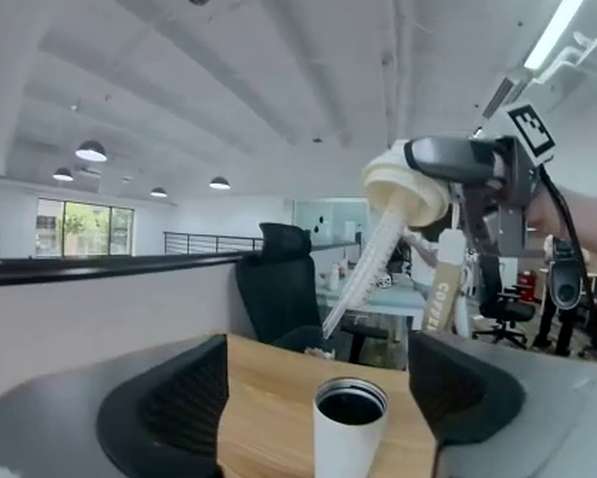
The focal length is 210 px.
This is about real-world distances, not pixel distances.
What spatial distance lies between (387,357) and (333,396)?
2.096m

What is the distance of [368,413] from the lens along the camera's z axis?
0.610ft

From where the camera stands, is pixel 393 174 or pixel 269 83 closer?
pixel 393 174

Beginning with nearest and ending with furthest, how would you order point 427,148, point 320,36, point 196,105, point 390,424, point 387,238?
point 427,148
point 387,238
point 390,424
point 320,36
point 196,105

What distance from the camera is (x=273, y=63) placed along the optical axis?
2.912 meters

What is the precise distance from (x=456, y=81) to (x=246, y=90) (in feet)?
12.355

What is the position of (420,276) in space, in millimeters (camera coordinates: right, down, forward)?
(888, 284, 1413)

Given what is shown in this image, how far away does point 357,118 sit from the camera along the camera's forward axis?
167.65 inches

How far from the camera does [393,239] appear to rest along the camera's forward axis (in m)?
0.199

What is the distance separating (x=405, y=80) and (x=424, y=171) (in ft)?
11.589

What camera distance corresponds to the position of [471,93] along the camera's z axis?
2.387 meters

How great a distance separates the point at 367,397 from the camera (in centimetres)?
19.0

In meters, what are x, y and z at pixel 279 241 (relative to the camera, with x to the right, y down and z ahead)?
(-0.087, 0.010, 0.965)

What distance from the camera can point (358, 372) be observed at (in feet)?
1.733

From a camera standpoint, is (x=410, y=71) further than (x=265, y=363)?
Yes

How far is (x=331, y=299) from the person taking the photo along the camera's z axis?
1.299 m

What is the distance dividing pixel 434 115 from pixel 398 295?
398.6cm

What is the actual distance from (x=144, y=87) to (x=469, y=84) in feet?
18.857

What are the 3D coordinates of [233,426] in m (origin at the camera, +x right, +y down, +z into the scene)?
(-0.130, 0.354, 0.329)

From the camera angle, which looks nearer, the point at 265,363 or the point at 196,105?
the point at 265,363

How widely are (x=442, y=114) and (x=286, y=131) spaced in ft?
12.466

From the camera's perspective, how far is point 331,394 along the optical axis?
0.196 m

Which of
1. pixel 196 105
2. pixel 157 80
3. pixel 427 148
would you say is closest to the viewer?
pixel 427 148
